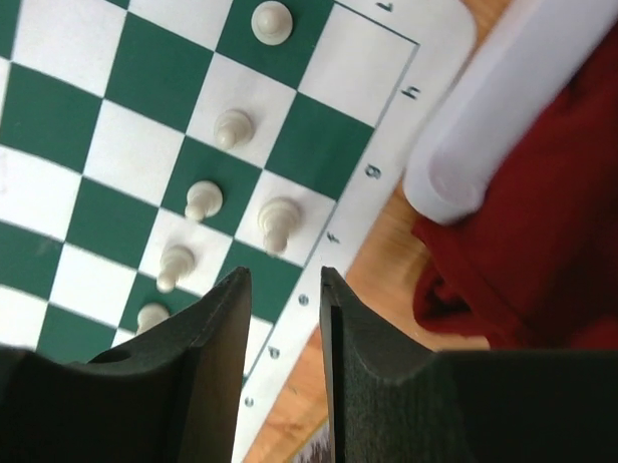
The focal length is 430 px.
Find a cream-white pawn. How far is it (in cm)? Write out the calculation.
Location: (177, 258)
Edge pixels: (172, 290), (181, 246)
Apparent size = √((181 - 172)² + (290 - 246)²) = 45 px
True size ≈ 2.1 cm
Distance = focal length · true size / apparent size = 430 · 2.1 / 45 = 20.1 cm
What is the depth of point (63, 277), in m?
0.214
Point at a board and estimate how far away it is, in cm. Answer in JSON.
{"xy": [62, 84], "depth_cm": 18.0}
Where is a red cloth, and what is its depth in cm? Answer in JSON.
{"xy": [585, 265], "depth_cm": 15.0}
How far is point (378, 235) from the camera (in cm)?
20.6
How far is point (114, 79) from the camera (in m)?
0.179
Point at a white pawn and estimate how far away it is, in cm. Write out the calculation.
Location: (280, 211)
Edge pixels: (263, 244), (290, 199)
Apparent size = √((290 - 263)² + (244 - 199)²) = 52 px
True size ≈ 2.5 cm
Distance = focal length · true size / apparent size = 430 · 2.5 / 52 = 20.7 cm
